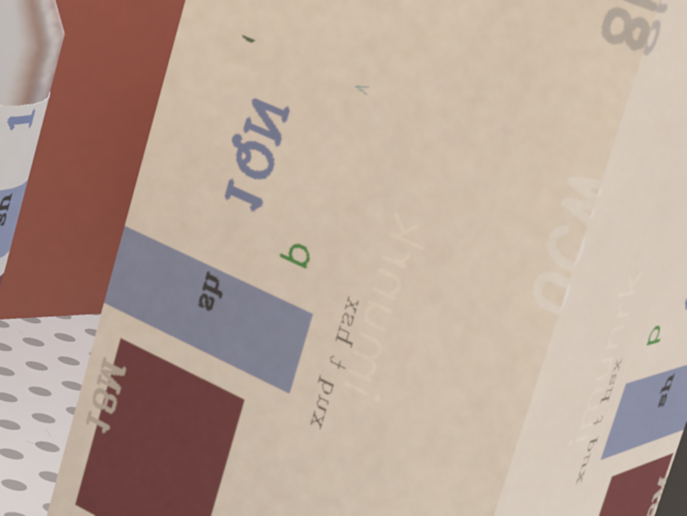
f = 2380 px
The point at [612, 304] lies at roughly 348 millimetres from the camera.
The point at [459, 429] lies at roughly 342 millimetres from the camera.
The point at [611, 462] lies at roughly 373 millimetres from the camera.
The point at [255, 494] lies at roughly 361 millimetres from the camera.
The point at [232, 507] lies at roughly 364 millimetres from the camera.
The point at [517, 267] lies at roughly 335 millimetres from the camera.
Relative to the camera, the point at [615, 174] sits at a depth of 330 millimetres.
